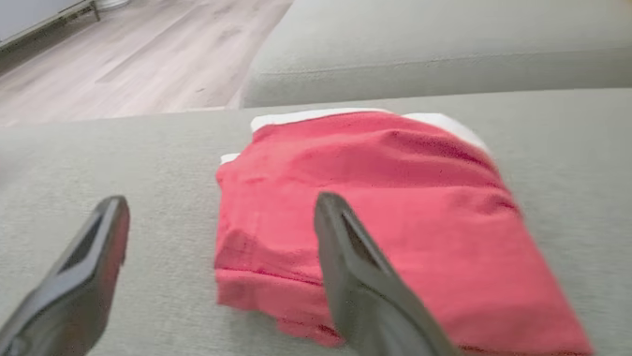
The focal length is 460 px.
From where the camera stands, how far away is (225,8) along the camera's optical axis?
2.636 m

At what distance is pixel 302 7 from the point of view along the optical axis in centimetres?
89.6

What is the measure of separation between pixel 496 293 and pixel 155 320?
17.4 cm

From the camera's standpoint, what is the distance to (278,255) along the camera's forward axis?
0.219 metres

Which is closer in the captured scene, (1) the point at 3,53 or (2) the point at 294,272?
(2) the point at 294,272

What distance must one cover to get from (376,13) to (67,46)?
95.74 inches

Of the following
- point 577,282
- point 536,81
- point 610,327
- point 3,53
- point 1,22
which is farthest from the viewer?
point 3,53

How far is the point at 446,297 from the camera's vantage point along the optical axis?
0.689ft

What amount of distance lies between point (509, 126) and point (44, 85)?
2.143m

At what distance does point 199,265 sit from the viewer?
0.931 ft

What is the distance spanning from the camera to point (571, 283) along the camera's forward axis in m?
0.255

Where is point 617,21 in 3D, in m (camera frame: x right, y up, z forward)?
(0.377, 0.200, 0.663)

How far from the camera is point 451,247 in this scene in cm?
23.0

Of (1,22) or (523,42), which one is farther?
(1,22)

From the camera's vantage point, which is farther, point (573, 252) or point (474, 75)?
point (474, 75)

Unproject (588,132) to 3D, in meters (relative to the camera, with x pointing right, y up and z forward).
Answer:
(0.191, 0.033, 0.373)

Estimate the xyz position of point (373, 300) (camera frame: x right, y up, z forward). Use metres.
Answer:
(0.009, -0.020, 0.081)

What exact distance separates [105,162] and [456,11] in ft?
1.788

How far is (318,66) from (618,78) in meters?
0.361

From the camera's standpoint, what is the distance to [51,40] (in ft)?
8.970

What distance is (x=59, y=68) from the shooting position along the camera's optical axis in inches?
84.01

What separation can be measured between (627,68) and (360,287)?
2.191 feet

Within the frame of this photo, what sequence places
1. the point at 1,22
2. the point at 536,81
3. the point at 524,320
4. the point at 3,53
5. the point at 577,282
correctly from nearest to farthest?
the point at 524,320, the point at 577,282, the point at 536,81, the point at 1,22, the point at 3,53
